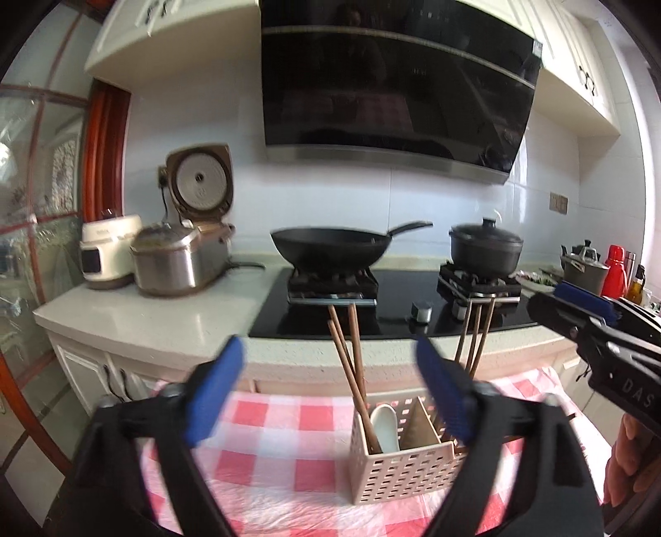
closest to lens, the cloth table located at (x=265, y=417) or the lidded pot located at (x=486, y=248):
the cloth table
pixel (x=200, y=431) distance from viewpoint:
6.8 cm
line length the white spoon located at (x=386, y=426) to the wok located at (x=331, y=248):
36.4 cm
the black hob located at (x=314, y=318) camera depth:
52.9 cm
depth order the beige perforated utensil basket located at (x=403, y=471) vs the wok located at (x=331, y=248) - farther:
the wok
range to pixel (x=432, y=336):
46.6 cm
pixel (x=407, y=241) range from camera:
95.4 cm
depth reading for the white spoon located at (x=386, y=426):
24.6 cm
